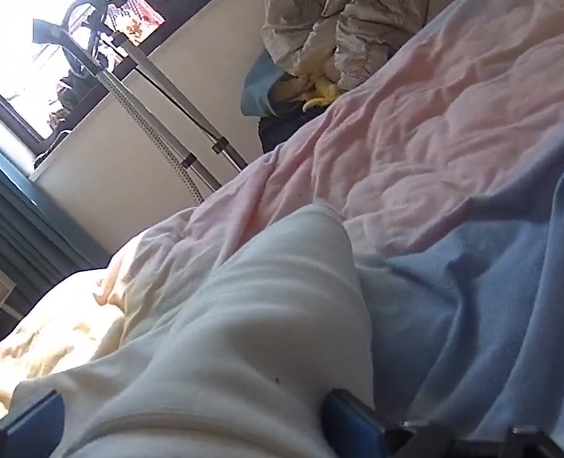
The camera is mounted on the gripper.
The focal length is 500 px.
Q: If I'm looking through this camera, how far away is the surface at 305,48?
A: ~1191mm.
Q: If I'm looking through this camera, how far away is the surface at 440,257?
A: ~256mm.
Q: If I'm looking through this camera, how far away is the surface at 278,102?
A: ~1370mm.
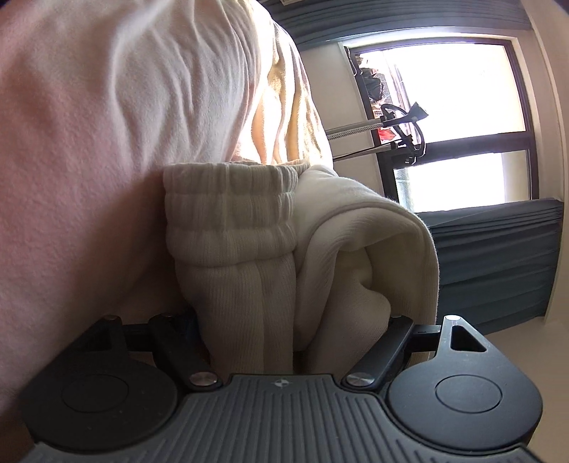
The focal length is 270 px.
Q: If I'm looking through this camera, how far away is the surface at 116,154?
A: ~82mm.
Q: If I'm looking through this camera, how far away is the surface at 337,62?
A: ~1391mm.
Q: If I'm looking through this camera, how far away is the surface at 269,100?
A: ~284mm.
